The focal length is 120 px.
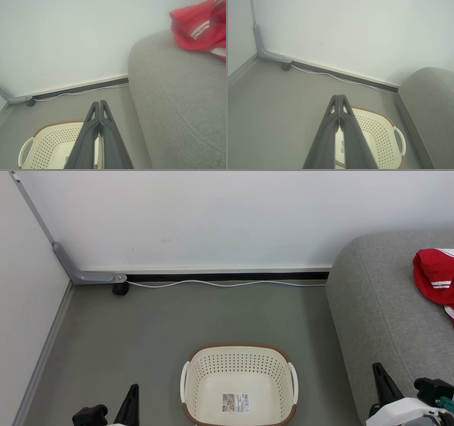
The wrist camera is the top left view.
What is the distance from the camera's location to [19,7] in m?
0.527

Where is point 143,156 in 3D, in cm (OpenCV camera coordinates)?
(12.5, 29.4, 47.0)

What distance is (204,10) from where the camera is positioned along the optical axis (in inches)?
10.78

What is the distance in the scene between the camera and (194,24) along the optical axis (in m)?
0.289

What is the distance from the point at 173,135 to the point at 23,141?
0.773 m

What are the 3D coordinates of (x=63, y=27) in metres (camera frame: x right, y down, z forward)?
(-0.261, -0.301, 0.610)

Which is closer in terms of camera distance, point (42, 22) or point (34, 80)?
point (42, 22)

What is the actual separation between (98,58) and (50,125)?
472 millimetres

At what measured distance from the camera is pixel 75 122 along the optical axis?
1.568 ft

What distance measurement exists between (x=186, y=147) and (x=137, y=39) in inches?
24.01

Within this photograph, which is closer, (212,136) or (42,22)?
(212,136)

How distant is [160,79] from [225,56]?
0.123 meters

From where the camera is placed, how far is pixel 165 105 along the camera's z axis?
0.841ft

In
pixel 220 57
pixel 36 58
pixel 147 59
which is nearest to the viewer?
pixel 220 57

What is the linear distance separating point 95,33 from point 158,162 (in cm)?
62.9

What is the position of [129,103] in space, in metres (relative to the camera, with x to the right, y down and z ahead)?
(0.099, 0.117, 0.710)

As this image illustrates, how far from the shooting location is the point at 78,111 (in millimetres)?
724

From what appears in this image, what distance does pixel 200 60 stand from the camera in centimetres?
28.7

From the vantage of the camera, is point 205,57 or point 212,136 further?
point 205,57

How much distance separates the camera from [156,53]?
384 millimetres

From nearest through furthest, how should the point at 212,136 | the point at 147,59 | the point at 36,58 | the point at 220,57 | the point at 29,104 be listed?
1. the point at 212,136
2. the point at 220,57
3. the point at 147,59
4. the point at 36,58
5. the point at 29,104

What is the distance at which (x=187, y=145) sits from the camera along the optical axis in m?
0.196

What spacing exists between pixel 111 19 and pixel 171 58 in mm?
418
